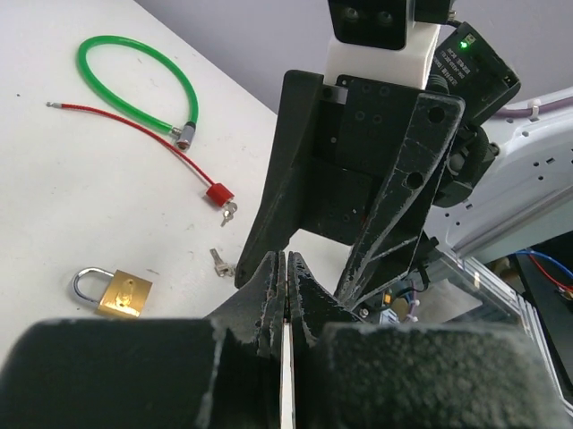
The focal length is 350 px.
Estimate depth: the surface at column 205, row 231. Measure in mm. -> 472 millimetres
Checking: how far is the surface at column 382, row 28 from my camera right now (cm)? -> 17.6 centimetres
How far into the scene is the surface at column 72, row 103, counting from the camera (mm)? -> 474 millimetres
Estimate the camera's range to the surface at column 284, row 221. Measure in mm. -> 200 millimetres
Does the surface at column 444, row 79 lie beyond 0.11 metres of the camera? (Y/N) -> Y
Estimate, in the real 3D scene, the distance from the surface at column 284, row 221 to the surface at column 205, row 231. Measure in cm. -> 29.2 centimetres
